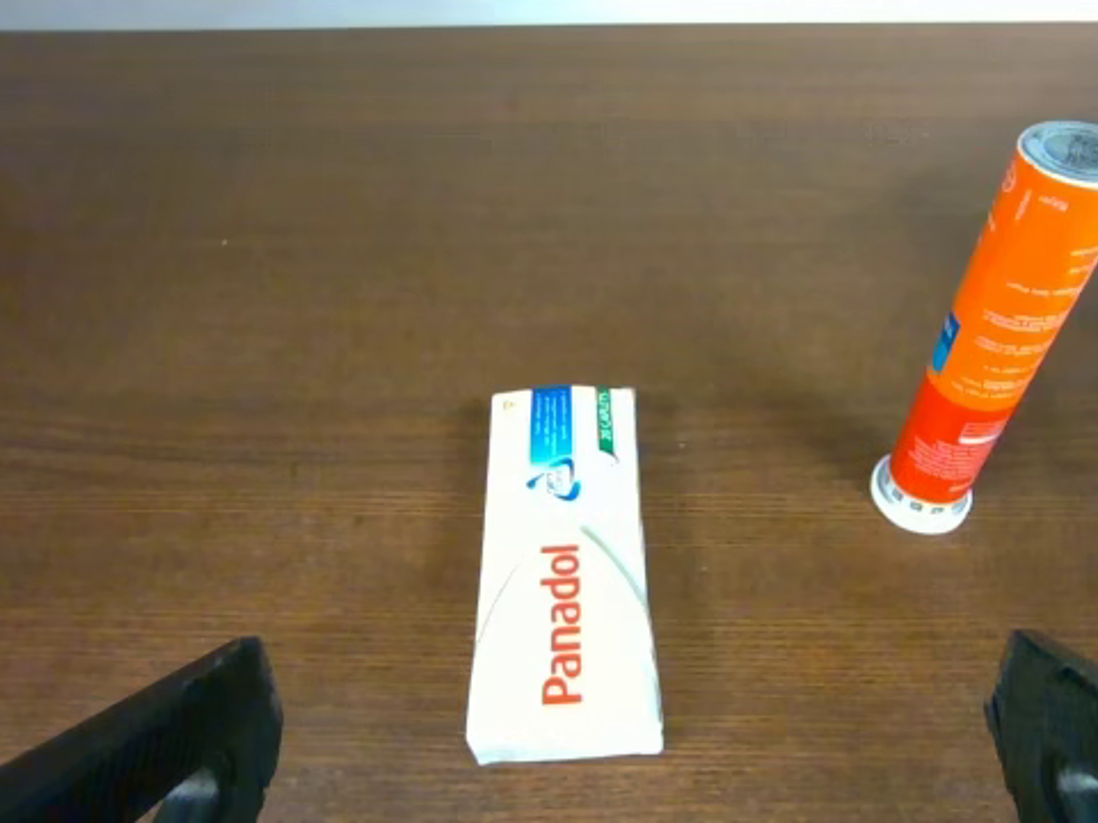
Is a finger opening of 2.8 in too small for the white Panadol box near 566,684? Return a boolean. False
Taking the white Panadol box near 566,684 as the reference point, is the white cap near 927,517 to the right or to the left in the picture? right
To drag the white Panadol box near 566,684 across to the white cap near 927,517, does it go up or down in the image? up
